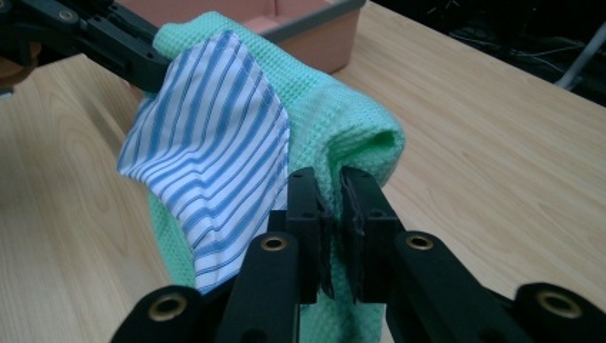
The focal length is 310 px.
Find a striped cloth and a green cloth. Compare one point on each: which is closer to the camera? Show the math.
Striped cloth: pixel (205, 149), depth ≈ 15.5 cm
Green cloth: pixel (346, 132), depth ≈ 9.7 cm
Compare the depths: 9.7 < 15.5
Closer to the camera: green cloth
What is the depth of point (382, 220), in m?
0.072
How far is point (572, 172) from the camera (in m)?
0.291
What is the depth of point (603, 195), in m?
0.274
